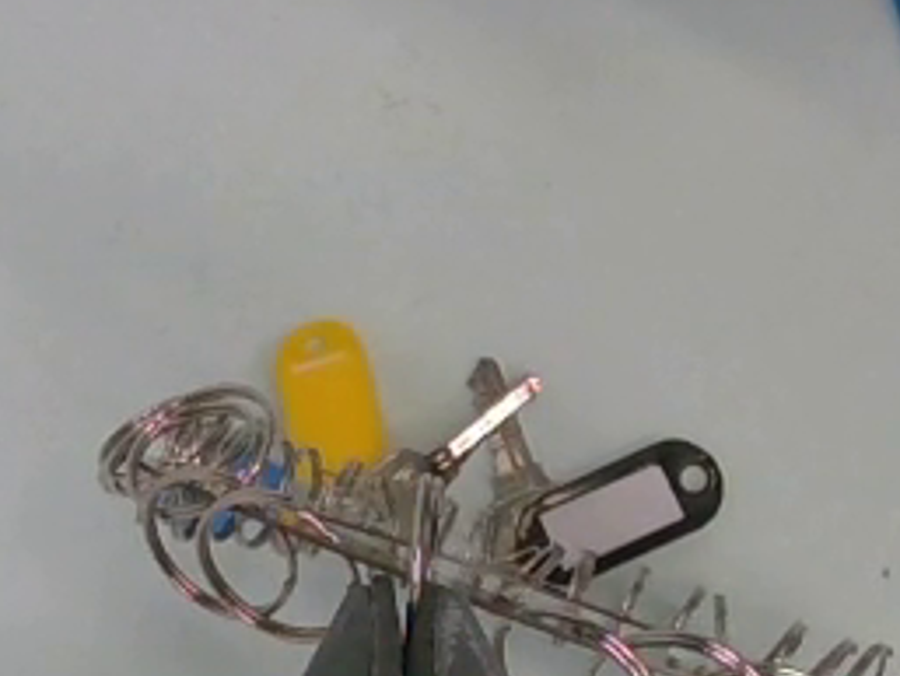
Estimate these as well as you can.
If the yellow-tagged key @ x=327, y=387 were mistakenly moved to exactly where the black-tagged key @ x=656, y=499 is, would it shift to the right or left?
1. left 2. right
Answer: 2. right
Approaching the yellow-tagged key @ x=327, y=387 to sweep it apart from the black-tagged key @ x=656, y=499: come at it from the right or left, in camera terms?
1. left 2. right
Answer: 2. right
